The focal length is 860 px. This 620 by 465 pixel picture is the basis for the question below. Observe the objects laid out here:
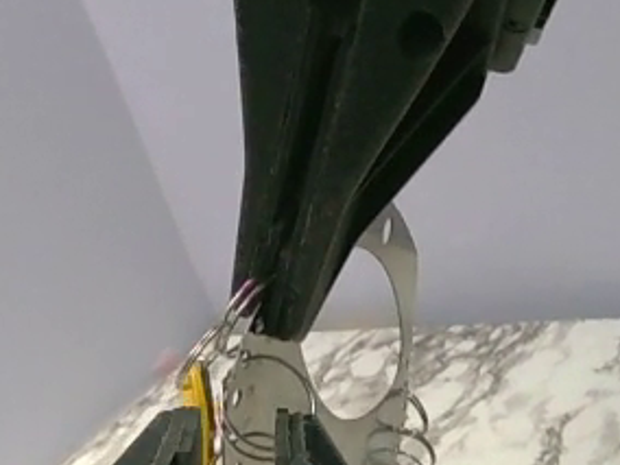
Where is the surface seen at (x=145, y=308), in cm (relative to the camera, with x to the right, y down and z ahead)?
(-19.4, 9.0, 99.8)

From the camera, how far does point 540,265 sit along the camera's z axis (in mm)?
825

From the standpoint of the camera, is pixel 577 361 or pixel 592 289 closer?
pixel 577 361

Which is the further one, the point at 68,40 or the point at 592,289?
the point at 68,40

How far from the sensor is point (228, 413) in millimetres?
182

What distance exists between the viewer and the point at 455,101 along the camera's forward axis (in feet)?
0.64

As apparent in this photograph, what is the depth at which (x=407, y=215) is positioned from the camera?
877mm

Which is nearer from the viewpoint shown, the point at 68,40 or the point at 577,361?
the point at 577,361

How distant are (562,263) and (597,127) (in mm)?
134

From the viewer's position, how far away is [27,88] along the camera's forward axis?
0.90 metres

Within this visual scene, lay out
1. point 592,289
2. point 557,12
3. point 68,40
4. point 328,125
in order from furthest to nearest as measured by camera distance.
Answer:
point 68,40, point 592,289, point 557,12, point 328,125

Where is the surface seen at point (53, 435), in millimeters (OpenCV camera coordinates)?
(-270, 213, 873)

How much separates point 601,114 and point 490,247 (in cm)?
16.8

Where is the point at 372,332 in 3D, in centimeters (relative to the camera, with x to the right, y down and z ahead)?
(6.6, 10.8, 91.6)

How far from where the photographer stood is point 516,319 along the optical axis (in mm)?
862

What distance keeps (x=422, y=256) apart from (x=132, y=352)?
0.35 meters

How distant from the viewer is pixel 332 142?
0.17 metres

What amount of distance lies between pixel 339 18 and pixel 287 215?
0.04 m

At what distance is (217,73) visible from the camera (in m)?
0.93

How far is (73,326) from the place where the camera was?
2.982ft

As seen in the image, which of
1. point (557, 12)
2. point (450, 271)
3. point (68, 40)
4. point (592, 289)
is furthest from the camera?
point (68, 40)

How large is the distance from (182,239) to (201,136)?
14.6cm

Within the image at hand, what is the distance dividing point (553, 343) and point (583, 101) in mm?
210
